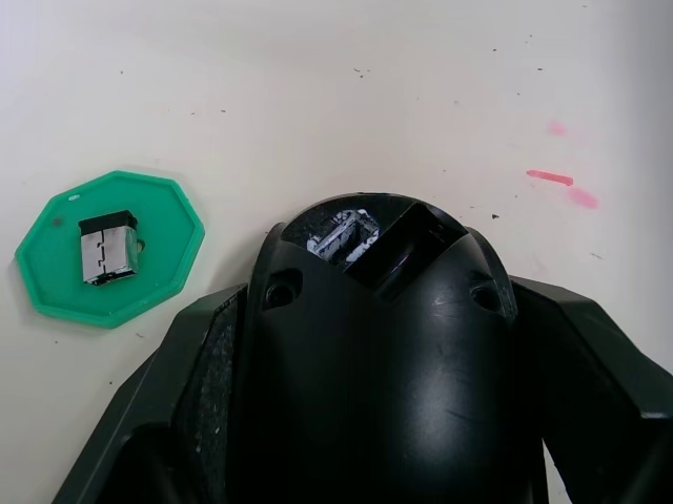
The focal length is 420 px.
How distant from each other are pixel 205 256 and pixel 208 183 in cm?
2.5

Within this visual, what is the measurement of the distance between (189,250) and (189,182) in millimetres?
25

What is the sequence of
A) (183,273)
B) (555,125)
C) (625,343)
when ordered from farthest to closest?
(555,125) > (183,273) > (625,343)

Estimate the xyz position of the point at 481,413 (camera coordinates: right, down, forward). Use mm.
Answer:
(26, 29, 76)

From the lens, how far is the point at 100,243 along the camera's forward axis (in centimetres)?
10.6

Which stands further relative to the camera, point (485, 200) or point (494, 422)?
point (485, 200)

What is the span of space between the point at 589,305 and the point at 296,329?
55 millimetres

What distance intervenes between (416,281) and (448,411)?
2.6cm

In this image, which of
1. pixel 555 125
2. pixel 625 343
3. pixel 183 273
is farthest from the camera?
pixel 555 125

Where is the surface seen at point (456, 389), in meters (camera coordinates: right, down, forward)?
(0.022, 0.025, 0.076)

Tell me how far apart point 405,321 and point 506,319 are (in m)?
0.022

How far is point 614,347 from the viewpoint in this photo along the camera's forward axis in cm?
6.5

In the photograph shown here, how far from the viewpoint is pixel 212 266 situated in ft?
0.358

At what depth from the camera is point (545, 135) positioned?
0.452 ft

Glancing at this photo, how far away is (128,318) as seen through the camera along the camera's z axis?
0.101m

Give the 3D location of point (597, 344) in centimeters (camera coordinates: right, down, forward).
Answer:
(4.2, 1.5, 6.6)

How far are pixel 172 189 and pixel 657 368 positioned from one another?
0.118 meters

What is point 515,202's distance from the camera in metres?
0.124

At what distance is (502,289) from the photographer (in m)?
0.089

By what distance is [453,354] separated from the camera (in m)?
0.079

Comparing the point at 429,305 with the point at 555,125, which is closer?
the point at 429,305

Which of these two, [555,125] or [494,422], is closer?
[494,422]

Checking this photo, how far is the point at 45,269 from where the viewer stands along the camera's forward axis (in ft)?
0.348
